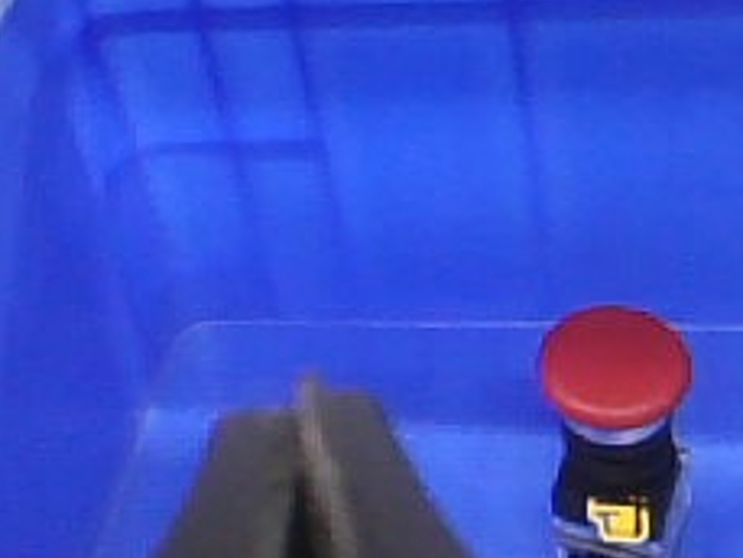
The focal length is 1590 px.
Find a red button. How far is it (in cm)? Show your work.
Pixel: (614, 364)
Endpoints: (540, 368), (689, 368)
Size in pixels = 689 - 540 = 149 px
True size: about 3.7 cm
Depth = focal length * true size / size in pixels = 1590 * 3.7 / 149 = 39.5 cm
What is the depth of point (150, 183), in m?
0.519
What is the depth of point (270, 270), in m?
0.534
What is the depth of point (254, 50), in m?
0.480
